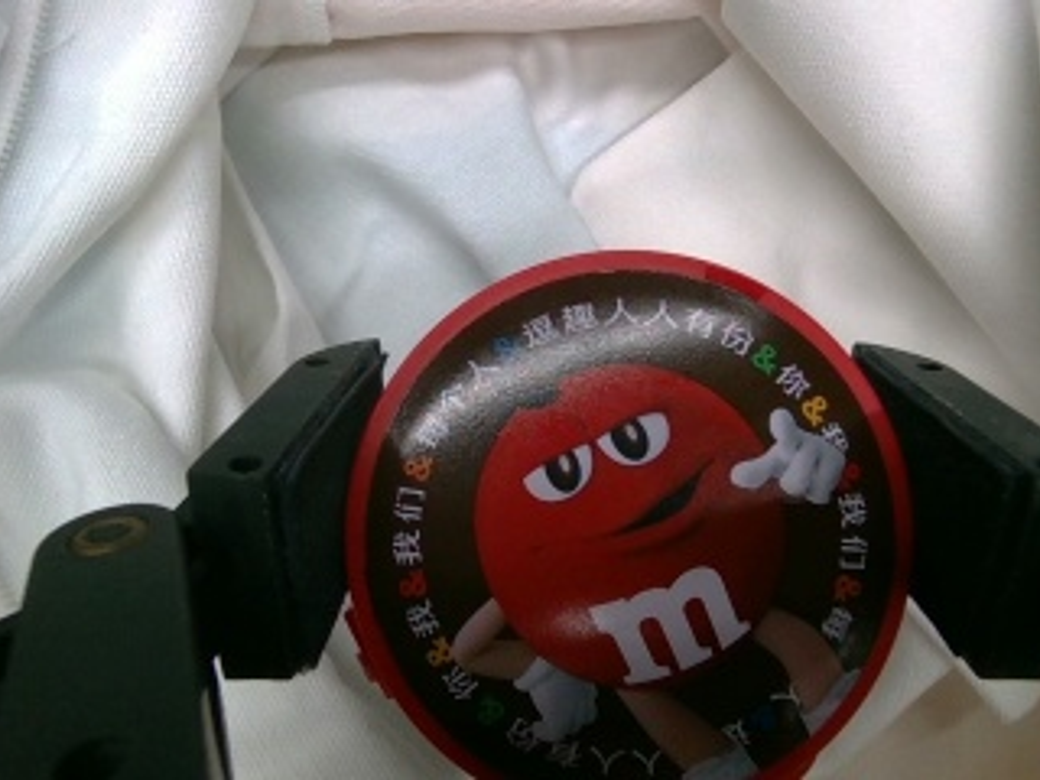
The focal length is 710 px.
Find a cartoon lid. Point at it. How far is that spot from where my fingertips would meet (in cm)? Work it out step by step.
Where the fingertips would meet: at (631, 402), depth ≈ 11.2 cm
Cartoon lid: at (628, 528), depth ≈ 6.9 cm
Ahead = object depth - fingertip depth = 6.9 - 11.2 = -4.3 cm
Right of the fingertips ≈ -0.4 cm
Down from the fingertips ≈ 1.1 cm
Straight-line distance = sqrt(ahead^2 + right^2 + down^2) = sqrt((-4.3)^2 + (-0.4)^2 + 1.1^2) = 4.5 cm
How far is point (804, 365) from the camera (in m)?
0.072
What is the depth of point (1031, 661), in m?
0.073
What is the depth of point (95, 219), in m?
0.127
